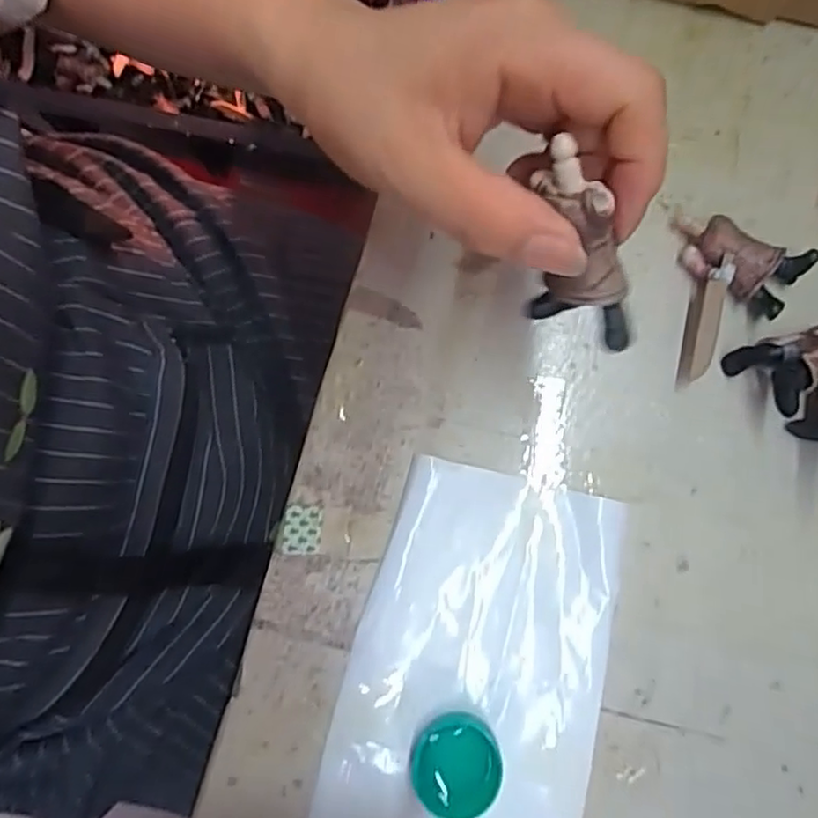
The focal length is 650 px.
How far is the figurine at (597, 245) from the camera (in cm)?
19.3
